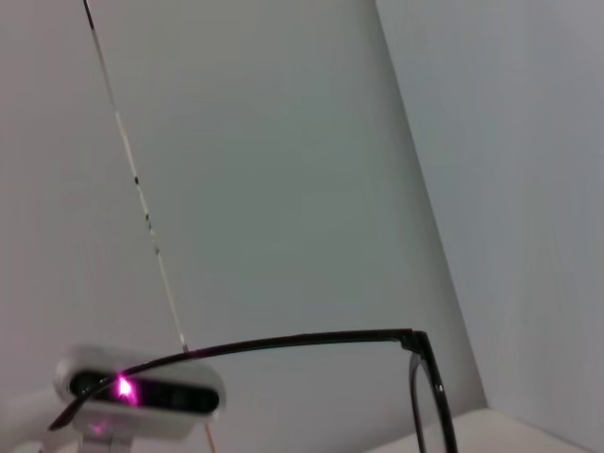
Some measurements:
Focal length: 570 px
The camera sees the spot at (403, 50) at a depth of 774 millimetres.
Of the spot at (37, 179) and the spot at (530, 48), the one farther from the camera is the spot at (37, 179).
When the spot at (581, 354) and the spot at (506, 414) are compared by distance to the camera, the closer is the spot at (581, 354).
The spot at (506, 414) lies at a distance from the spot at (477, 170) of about 345 millimetres.
